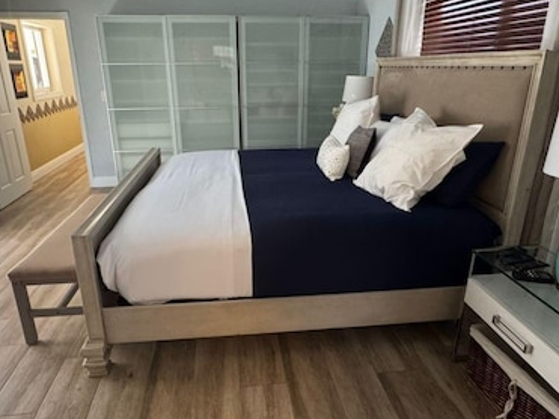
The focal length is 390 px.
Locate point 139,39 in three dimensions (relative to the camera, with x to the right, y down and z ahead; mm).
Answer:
(-1566, -1896, 4190)

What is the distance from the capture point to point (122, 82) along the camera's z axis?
4.32 meters

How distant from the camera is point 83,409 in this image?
1660 mm

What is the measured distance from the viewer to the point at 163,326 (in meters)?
1.82

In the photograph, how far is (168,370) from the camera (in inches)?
73.8

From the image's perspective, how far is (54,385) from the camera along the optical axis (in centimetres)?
178

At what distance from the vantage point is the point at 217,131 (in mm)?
4619

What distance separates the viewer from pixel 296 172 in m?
2.60

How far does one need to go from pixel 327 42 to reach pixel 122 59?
92.1 inches

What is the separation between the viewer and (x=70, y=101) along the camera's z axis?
241 inches

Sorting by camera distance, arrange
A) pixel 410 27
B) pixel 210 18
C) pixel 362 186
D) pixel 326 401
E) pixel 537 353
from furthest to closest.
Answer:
pixel 210 18
pixel 410 27
pixel 362 186
pixel 326 401
pixel 537 353

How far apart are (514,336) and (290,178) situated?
4.70ft

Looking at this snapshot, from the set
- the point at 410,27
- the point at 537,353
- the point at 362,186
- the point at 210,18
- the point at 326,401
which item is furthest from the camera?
the point at 210,18

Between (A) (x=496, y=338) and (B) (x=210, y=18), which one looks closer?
(A) (x=496, y=338)

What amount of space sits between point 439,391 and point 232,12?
14.1ft

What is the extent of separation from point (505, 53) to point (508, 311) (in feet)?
4.29

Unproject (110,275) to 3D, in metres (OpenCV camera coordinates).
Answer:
(-0.75, 0.29, 1.71)

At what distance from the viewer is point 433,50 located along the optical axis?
3.02m

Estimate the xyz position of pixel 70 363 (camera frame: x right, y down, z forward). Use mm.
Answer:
(-1041, 760, 1910)

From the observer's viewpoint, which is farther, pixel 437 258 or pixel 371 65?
pixel 371 65

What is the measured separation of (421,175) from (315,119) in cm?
289

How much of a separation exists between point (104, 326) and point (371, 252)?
4.24ft

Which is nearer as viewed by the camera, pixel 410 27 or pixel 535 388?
pixel 535 388
